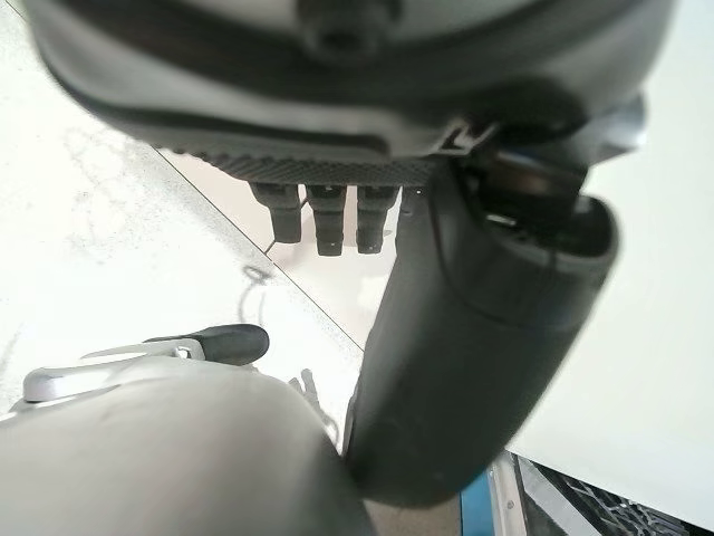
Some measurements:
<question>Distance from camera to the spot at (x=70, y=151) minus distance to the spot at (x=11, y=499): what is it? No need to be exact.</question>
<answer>19 inches more distance.</answer>
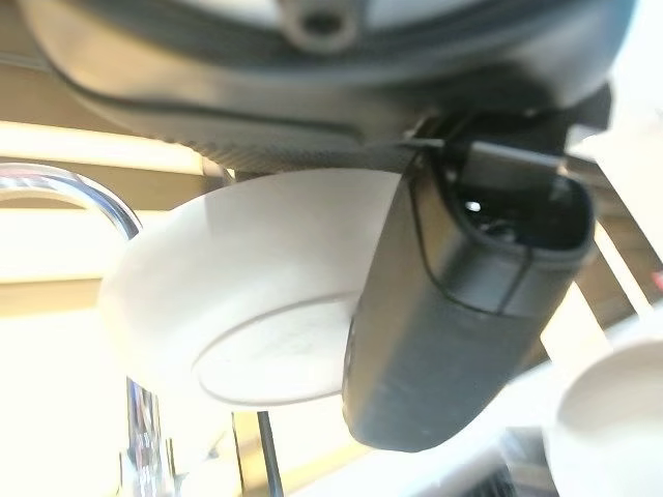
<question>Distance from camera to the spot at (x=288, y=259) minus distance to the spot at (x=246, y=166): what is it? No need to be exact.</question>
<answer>1 inch more distance.</answer>
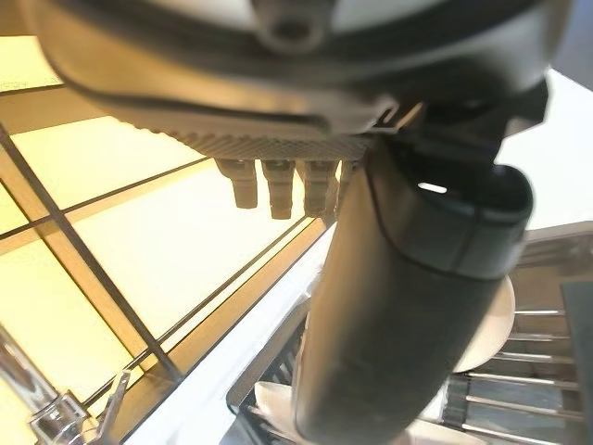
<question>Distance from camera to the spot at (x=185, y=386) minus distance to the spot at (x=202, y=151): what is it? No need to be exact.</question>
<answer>12 inches more distance.</answer>
